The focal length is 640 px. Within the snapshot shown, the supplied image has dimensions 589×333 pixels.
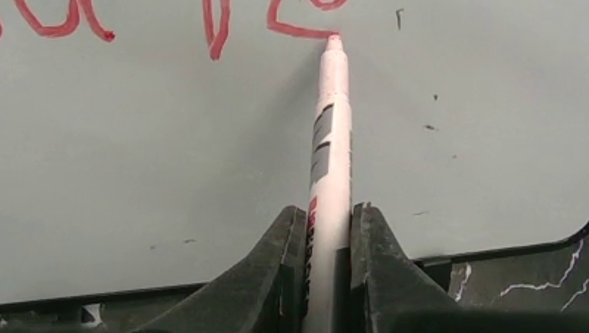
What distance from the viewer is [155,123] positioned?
0.664 ft

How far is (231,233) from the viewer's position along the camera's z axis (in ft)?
0.798

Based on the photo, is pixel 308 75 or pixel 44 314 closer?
pixel 308 75

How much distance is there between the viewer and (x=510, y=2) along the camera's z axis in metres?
0.183

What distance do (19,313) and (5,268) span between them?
0.032 m

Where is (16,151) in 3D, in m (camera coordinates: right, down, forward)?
(-0.084, -0.005, 0.205)

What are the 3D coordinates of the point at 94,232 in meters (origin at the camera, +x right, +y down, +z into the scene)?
(-0.070, 0.023, 0.235)

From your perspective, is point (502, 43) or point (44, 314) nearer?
point (502, 43)

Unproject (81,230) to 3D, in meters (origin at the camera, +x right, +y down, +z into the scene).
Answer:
(-0.074, 0.022, 0.233)

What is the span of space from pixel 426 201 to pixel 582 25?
8.5 cm

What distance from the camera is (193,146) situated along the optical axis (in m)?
0.210

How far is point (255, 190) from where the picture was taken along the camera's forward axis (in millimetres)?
228

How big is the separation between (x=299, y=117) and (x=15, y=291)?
5.26 inches

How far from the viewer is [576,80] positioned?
0.205 m

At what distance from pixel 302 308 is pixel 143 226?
0.128 meters

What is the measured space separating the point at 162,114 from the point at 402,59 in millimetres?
75

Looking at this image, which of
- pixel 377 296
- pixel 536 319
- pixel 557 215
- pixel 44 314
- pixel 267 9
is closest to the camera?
pixel 536 319

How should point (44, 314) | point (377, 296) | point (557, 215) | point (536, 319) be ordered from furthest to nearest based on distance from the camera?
point (44, 314), point (557, 215), point (377, 296), point (536, 319)

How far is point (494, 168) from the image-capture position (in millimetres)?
231

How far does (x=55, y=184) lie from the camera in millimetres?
216

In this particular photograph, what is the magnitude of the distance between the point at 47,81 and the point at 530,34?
14.4 centimetres

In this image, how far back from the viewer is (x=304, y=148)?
21.5cm
